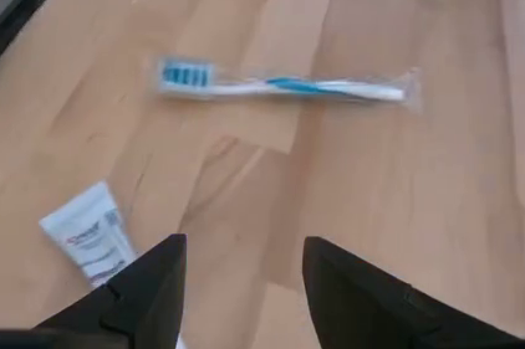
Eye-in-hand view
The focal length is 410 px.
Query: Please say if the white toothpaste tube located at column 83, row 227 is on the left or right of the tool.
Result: Left.
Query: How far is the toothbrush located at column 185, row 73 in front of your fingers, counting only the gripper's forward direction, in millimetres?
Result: 152 millimetres from the fingertips.
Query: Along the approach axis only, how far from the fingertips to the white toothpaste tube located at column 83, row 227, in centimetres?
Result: 7.5 centimetres more.
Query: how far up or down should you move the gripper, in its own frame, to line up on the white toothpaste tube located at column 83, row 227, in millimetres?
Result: Go 31 millimetres down.
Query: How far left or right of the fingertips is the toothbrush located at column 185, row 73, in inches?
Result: My estimate is 1.1 inches left.
